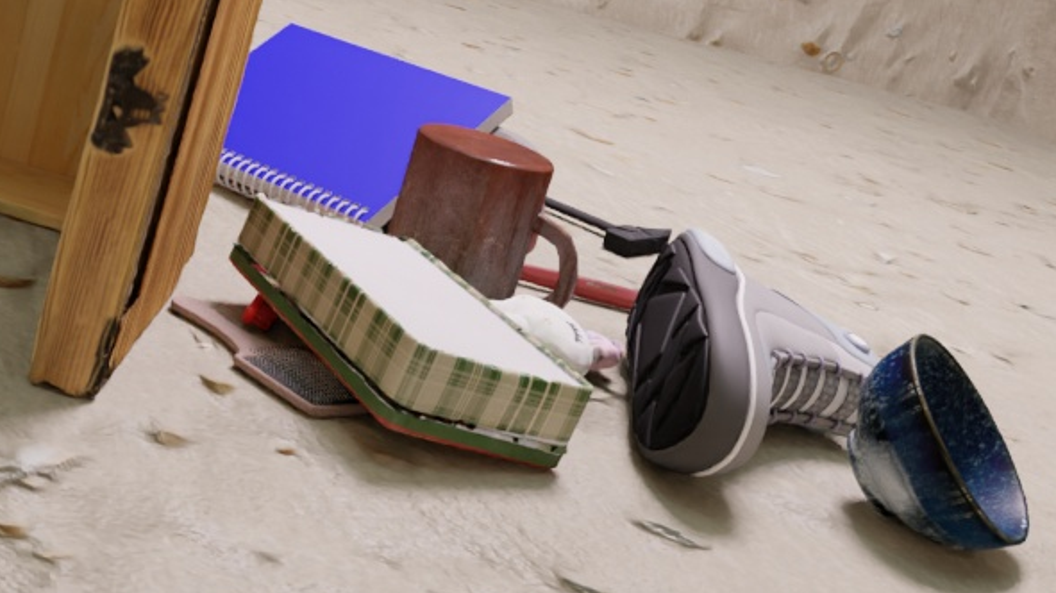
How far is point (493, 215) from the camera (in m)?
0.956
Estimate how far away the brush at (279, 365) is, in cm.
83.1
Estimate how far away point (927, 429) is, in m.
0.823
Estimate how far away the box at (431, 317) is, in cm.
84.4
